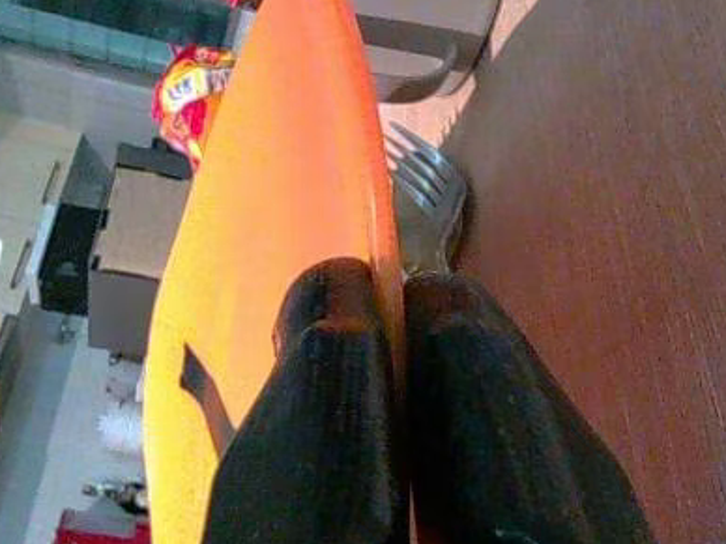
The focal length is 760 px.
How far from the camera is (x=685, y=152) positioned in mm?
153

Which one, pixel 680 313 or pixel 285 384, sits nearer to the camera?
pixel 285 384

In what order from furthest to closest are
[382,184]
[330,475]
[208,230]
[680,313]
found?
[208,230]
[680,313]
[382,184]
[330,475]

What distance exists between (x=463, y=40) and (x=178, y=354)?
158 mm

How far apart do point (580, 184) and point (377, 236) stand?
11.9 centimetres

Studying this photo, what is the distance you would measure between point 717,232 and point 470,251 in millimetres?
129

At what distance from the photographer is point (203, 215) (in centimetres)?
25.2

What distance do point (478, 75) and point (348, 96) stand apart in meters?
0.201

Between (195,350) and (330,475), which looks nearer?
(330,475)

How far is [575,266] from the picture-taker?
18.9cm

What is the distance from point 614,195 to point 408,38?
0.435ft

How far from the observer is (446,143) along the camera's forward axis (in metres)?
0.315

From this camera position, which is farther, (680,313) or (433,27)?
(433,27)

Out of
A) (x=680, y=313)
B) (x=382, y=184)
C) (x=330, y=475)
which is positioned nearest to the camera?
(x=330, y=475)

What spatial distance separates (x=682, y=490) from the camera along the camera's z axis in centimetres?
13.7

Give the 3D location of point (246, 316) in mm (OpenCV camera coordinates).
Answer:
(-32, 12, 205)

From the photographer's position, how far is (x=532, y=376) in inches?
2.77

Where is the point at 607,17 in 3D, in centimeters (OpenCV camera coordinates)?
(6.3, -6.6, 19.6)

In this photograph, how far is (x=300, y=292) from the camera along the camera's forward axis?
0.273 feet

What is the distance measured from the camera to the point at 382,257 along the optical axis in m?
0.088

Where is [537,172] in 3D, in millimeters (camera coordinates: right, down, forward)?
(51, -29, 222)

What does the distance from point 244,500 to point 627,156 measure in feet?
0.461

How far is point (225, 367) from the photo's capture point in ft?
0.728
